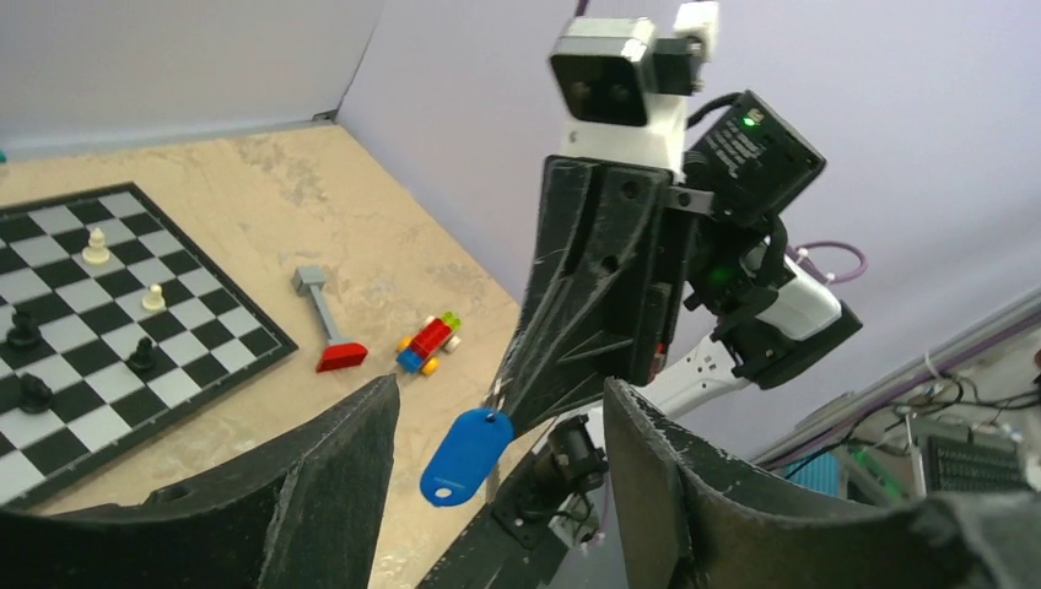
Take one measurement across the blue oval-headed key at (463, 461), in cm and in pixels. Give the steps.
Actual size ≈ 4.0 cm
Edge pixels: (435, 506), (495, 412)
Size in the image = √((495 - 435)² + (506 - 412)²) = 112 px
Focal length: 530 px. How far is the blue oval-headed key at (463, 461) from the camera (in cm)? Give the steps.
Depth = focal length × actual size / size in the image = 530 × 4.0 / 112 = 18.9 cm
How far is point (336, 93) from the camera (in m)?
1.038
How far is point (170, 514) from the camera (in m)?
0.054
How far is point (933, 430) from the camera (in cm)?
67.8
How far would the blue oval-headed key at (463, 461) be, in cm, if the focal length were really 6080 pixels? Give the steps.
Depth = focal length × actual size / size in the image = 6080 × 4.0 / 112 = 217.1 cm
